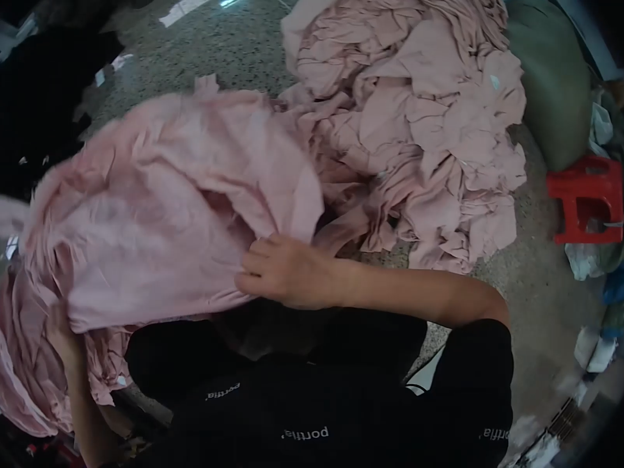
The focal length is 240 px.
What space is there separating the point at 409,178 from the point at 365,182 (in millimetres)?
113

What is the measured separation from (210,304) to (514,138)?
118.5 cm

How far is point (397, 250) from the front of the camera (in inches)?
26.08

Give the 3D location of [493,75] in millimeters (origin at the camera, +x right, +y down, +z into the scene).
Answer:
(512, -424, 401)

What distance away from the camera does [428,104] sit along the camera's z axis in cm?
43.9

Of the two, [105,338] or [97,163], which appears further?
[105,338]

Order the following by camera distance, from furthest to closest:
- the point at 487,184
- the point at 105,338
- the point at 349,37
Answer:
the point at 487,184 > the point at 105,338 > the point at 349,37

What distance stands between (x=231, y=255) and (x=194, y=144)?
0.192m

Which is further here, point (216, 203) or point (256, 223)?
point (216, 203)

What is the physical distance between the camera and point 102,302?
23.5 cm

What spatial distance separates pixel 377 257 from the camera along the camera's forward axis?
658 millimetres

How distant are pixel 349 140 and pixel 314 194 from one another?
243mm

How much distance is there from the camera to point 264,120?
0.365 metres

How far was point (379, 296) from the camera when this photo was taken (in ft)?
0.801

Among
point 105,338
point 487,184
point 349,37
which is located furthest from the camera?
point 487,184

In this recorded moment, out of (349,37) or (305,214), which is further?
(349,37)

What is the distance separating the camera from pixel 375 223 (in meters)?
0.565

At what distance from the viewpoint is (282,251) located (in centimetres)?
26.3

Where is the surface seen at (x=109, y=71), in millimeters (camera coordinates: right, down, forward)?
(-715, -591, 468)

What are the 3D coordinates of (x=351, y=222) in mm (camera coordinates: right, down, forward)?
(97, -27, 582)

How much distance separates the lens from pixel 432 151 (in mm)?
464

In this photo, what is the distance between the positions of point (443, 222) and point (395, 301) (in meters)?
0.373

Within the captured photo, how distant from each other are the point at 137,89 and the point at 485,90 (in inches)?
40.19
